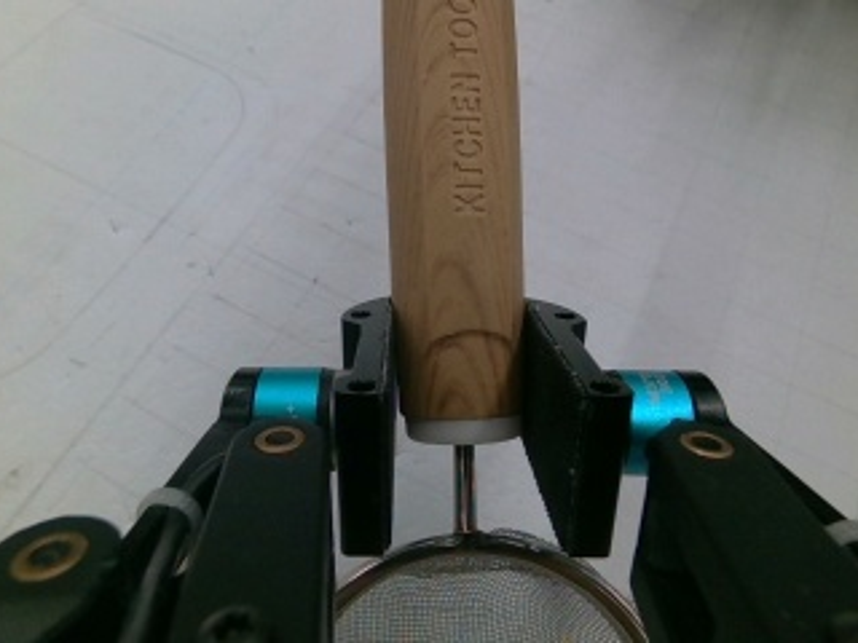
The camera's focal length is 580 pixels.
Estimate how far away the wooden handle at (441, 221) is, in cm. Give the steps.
Actual span ~ 1.9 cm
Edge pixels: (391, 223), (519, 219)
Span in the image = sqrt((519 - 391)**2 + (223 - 219)**2) = 128 px
Depth = focal length * actual span / span in the image = 580 * 1.9 / 128 = 8.6 cm
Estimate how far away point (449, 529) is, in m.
0.15
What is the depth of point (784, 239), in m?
0.20
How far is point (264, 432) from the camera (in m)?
0.07
